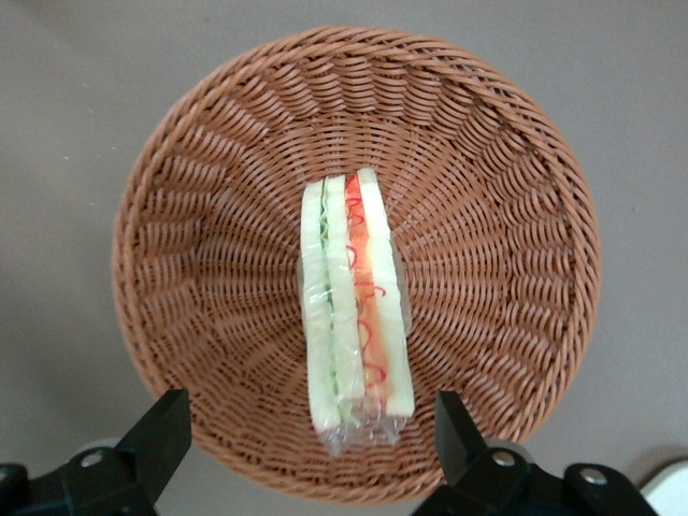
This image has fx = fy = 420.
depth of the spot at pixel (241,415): 28.9 centimetres
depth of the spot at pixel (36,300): 31.4 centimetres
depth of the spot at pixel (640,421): 31.5 centimetres
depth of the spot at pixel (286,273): 28.7 centimetres
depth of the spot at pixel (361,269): 21.5 centimetres
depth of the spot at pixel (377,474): 27.9 centimetres
